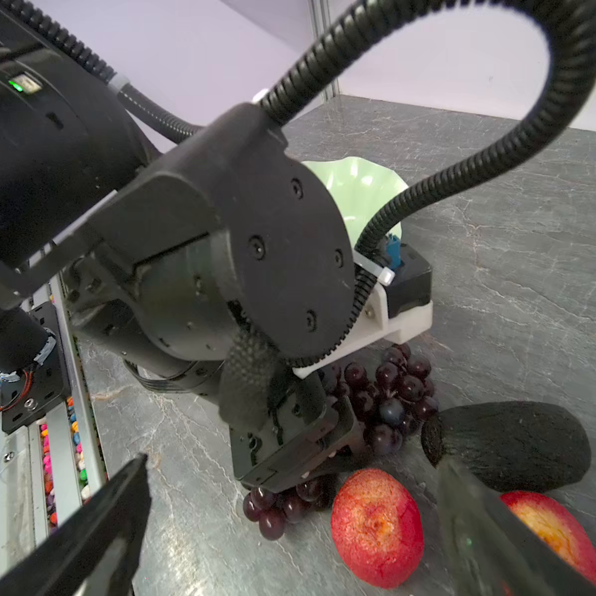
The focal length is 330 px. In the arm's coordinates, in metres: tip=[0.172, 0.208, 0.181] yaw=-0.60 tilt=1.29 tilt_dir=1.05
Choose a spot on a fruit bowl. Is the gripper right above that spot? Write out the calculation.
Fruit bowl: at (361, 185)
Going straight down, the gripper lands at: (350, 572)
Error right in the picture ≈ 0.066 m
Error up in the picture ≈ 0.365 m
Picture right, in the arm's axes = (cos(yaw), sin(yaw)) = (cos(-0.60), sin(-0.60)) = (0.825, -0.565)
Picture up, in the arm's axes = (-sin(yaw), cos(yaw)) = (0.565, 0.825)
Move = error right × picture right + error up × picture up = 0.066 × (0.825, -0.565) + 0.365 × (0.565, 0.825) = (0.261, 0.264) m
Target = tip + move = (0.172, 0.208) + (0.261, 0.264) = (0.433, 0.472) m
Distance to move = √(0.261² + 0.264²) = 0.371 m
Lined up (within 0.02 m)? 0.371 ≥ 0.02, so no
